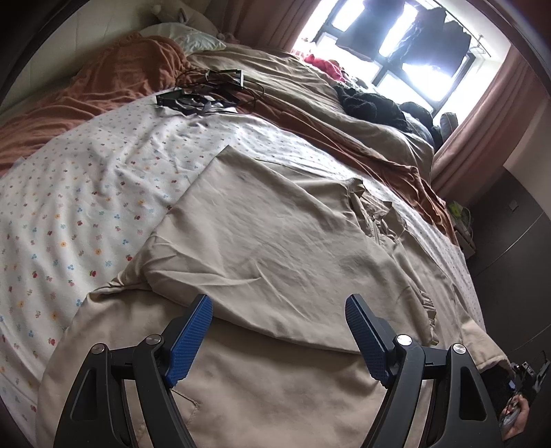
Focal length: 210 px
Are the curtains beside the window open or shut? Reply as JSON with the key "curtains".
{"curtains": "open"}

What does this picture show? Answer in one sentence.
It shows a blue-tipped gripper above beige fabric laid out on a bed in a bedroom.

Judging by depth only, is pixel <322, 243> nearer to the viewer than pixel <410, 258>? Answer yes or no.
Yes.

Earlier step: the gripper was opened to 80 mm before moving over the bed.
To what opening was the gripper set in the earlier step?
The gripper was opened to 80 mm.

Depth to pixel <378, 186>, please. Give it in m.
0.56

Range to the beige garment near <261, 241> (m)?
0.25

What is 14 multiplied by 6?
Eighty-four (84)

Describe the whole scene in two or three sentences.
A beige piece of clothing or cloth is spread out on a bed with a white sheet dotted with a small colourful pattern. Black gripper fingers with blue tips reach in from the bottom of the view. Behind the bed are rumpled blankets, a bright window with dark clothes hanging in front of it, and pinkish-brown curtains.

